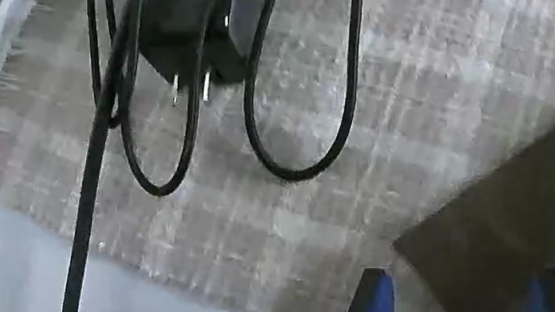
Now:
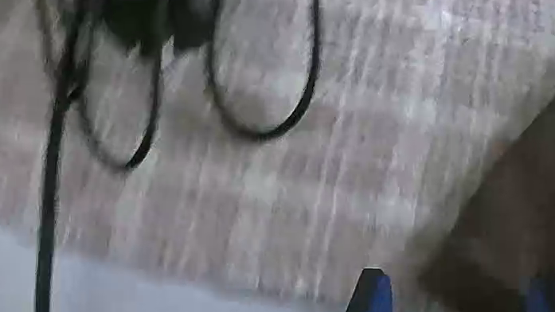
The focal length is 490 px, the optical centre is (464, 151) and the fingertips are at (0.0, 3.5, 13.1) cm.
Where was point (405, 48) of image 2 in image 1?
[443, 100]
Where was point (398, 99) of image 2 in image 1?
[430, 151]
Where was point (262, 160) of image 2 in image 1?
[292, 199]
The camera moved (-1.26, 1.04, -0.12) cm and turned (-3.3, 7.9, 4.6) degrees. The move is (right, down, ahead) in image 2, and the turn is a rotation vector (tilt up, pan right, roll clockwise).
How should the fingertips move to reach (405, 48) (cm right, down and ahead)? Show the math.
Same point in image 1: (443, 100)
Lens distortion: small
Corrected for the turn = (443, 100) rotated by (3.3, -7.9, -4.6) degrees = (369, 75)
Disparity in x = 369 − 405 = -36 px
Pixels from centre = 369 − 464 = -95 px
Depth = (focal length × move right − pixels from centre × move ahead) / disparity = (490 × (-1.26) − (-95) × (-0.12)) / (-36) = (-617.4 − 11.4) / (-36) = -628.8 / (-36) = 17.5 cm
Right of the camera = (x − centre x) × depth / focal length = (405 − 464) × 17.5 / 490 = -2.1 cm
Down from the camera = (y − centre y) × depth / focal length = (48 − 151) × 17.5 / 490 = -3.7 cm
Offset = (right, down, depth) − fingertips = (-2.1, -3.7, 17.5) − (0.0, 3.5, 13.1) = (-2.1, -7.2, 4.4) cm
Between the fingers? no
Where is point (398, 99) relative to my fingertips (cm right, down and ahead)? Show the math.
Same point in image 1: (430, 151)
Lens distortion: small
Corrected for the turn = (430, 151) rotated by (3.3, -7.9, -4.6) degrees = (360, 128)
Disparity in x = 360 − 398 = -38 px
Pixels from centre = 360 − 464 = -104 px
Depth = (focal length × move right − pixels from centre × move ahead) / disparity = (490 × (-1.26) − (-104) × (-0.12)) / (-38) = (-617.4 − 12.48) / (-38) = -629.88 / (-38) = 16.6 cm
Right of the camera = (x − centre x) × depth / focal length = (398 − 464) × 16.6 / 490 = -2.2 cm
Down from the camera = (y − centre y) × depth / focal length = (99 − 151) × 16.6 / 490 = -1.8 cm
Offset = (right, down, depth) − fingertips = (-2.2, -1.8, 16.6) − (0.0, 3.5, 13.1) = (-2.2, -5.3, 3.5) cm
Between the fingers? no
